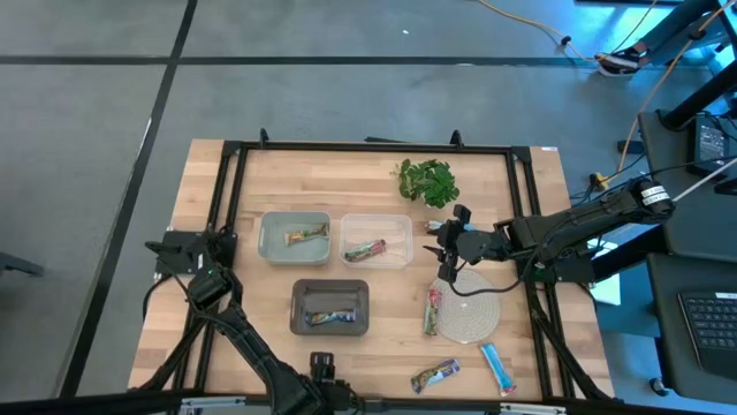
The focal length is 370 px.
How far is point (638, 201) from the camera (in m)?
0.72
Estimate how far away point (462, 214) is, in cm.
86.0
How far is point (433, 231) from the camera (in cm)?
91.3
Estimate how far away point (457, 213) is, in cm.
86.0
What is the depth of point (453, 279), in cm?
84.0
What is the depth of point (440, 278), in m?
0.83
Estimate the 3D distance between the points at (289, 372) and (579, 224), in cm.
61.7
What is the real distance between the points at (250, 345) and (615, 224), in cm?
77.3
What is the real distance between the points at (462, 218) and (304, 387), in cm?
49.2
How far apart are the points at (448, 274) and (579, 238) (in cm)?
31.9
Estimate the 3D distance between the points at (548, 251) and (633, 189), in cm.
24.1
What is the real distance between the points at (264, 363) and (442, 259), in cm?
44.1
